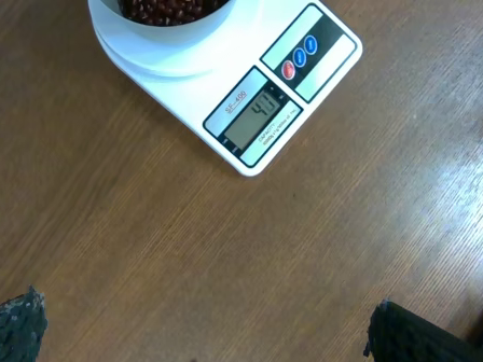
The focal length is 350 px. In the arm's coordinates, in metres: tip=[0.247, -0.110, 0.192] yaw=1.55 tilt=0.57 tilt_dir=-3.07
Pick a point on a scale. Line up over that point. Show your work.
Scale: at (242, 69)
Going straight down, the gripper lands at: (225, 260)
Error right in the picture ≈ 0.014 m
Error up in the picture ≈ 0.157 m
Picture right, in the arm's axes = (cos(yaw), sin(yaw)) = (cos(1.55), sin(1.55)) = (0.021, 1.000)
Picture up, in the arm's axes = (-sin(yaw), cos(yaw)) = (-1.000, 0.021)
Move = error right · picture right + error up · picture up = 0.014 · (0.021, 1.000) + 0.157 · (-1.000, 0.021) = (-0.157, 0.017) m
New position = tip + move = (0.247, -0.110) + (-0.157, 0.017) = (0.090, -0.093) m
Length of the move = √((-0.157)² + 0.017²) = 0.158 m
Lined up before the move (within 0.02 m)? 0.158 ≥ 0.02, so no
